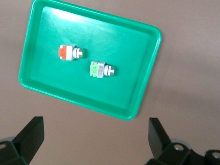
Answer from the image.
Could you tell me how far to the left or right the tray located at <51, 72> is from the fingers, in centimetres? left by 15 cm
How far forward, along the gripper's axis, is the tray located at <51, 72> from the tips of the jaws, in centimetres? 34 cm
